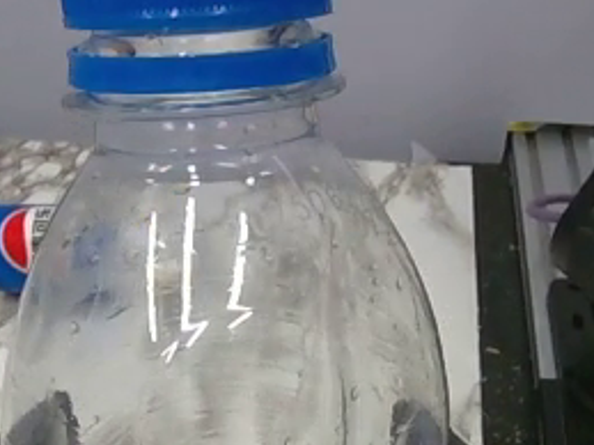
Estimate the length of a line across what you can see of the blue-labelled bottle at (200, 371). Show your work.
Physical span: about 5.3 cm
Endpoints: (10, 371), (441, 371)
Span in the image = 441 - 10 = 431 px
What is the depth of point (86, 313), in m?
0.10
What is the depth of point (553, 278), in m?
0.61
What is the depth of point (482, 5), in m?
0.68
